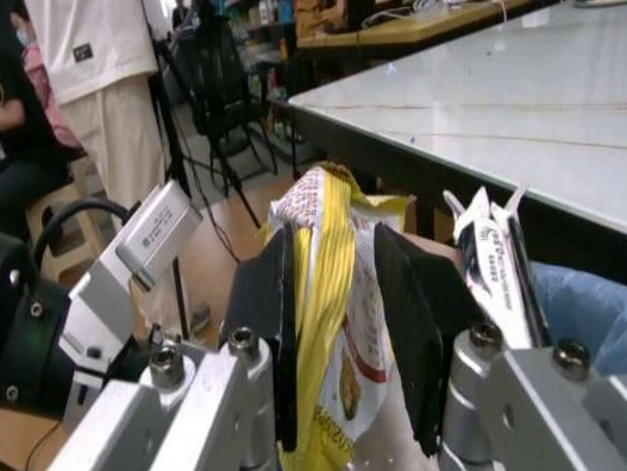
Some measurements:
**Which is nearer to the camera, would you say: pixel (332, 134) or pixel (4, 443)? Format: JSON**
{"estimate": "pixel (332, 134)"}

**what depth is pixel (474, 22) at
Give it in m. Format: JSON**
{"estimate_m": 1.303}

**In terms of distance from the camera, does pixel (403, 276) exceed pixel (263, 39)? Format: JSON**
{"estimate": false}

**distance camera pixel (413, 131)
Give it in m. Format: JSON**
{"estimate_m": 0.391}

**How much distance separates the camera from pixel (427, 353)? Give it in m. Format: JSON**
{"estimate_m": 0.090}

